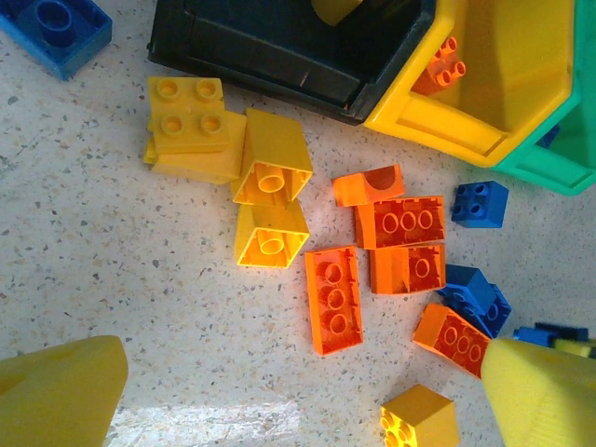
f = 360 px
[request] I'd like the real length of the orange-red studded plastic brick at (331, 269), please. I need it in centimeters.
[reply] I'd say 6.3 cm.
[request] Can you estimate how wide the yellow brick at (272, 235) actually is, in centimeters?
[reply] Around 3.9 cm across.
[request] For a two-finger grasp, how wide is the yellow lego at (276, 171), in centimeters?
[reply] Roughly 3.4 cm.
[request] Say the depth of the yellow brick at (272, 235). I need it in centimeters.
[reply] 19.4 cm.
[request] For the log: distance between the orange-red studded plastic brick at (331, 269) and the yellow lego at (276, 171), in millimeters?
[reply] Just about 80 mm.
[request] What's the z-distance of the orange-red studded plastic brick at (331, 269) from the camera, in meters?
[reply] 0.228 m from the camera.
